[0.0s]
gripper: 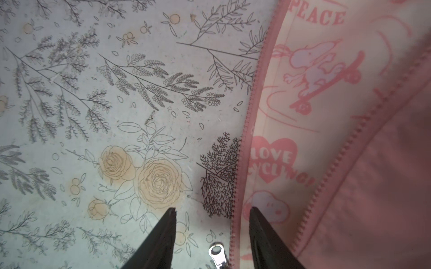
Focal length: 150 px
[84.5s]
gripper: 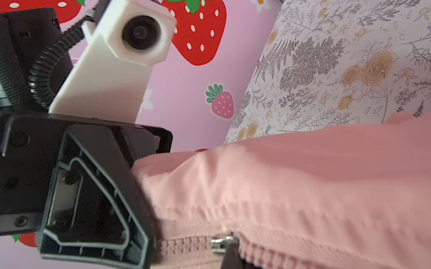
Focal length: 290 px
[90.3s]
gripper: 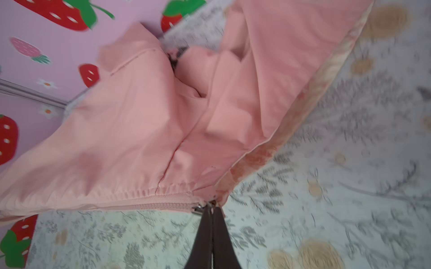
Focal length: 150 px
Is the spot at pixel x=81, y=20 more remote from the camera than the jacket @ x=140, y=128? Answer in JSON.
{"value": true}

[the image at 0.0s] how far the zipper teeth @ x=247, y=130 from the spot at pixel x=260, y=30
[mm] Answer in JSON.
{"value_mm": 76}

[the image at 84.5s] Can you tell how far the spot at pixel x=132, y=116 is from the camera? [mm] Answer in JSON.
{"value_mm": 199}

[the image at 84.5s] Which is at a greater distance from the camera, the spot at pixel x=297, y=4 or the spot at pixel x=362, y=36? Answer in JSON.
{"value": "spot at pixel x=297, y=4"}

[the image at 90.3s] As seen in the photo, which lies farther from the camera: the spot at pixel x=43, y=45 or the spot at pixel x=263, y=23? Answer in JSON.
{"value": "spot at pixel x=43, y=45"}

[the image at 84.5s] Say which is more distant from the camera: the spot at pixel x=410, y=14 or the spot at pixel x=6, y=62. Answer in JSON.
{"value": "spot at pixel x=410, y=14"}

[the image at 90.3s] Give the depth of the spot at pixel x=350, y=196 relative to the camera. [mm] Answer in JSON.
{"value_mm": 171}

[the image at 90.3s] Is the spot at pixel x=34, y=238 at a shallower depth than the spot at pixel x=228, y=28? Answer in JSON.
{"value": false}

